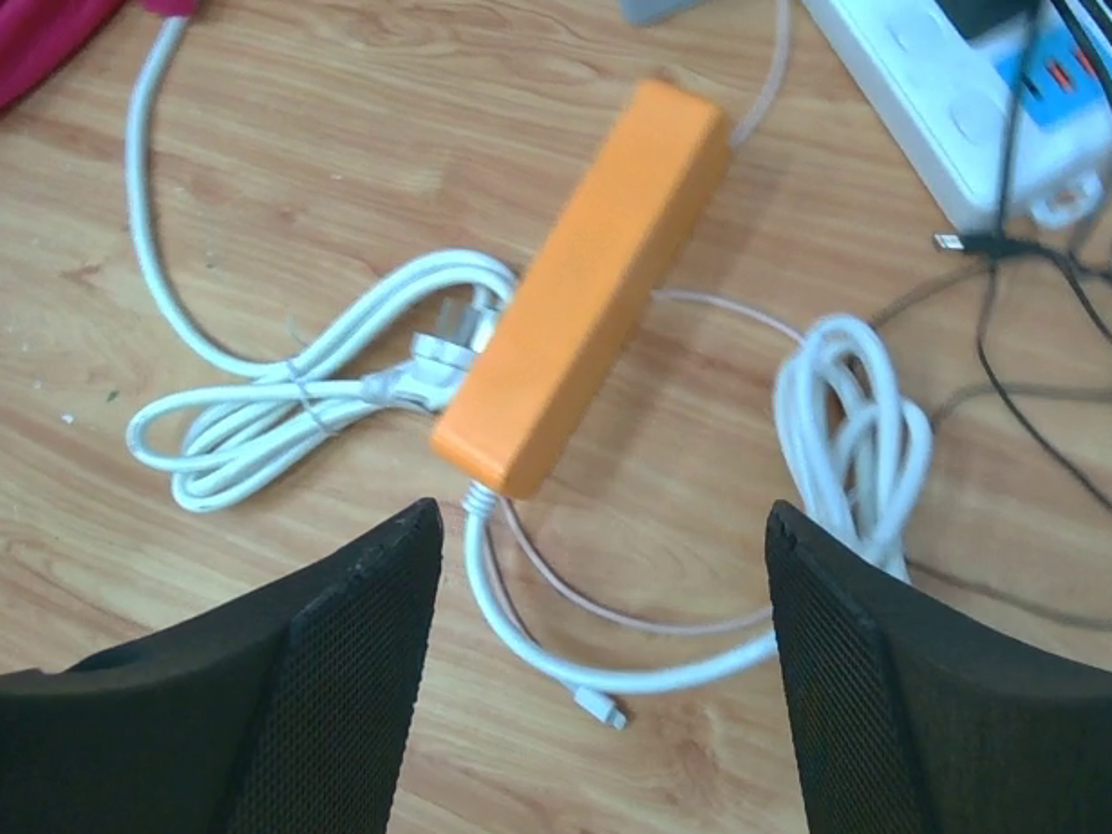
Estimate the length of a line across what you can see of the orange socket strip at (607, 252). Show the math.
Real span: about 15.3 cm
Opposite edges: (475, 478), (699, 97)
Span in the image = sqrt((699 - 475)^2 + (478 - 97)^2) = 442 px
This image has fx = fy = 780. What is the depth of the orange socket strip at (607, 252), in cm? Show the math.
Distance = focal length * real span / span in the image = 780 * 15.3 / 442 = 27.0 cm
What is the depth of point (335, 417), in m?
0.314
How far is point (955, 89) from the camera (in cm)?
27.9
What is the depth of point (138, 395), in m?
0.356
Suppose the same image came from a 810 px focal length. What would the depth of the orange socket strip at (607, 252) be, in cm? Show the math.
Distance = focal length * real span / span in the image = 810 * 15.3 / 442 = 28.0 cm
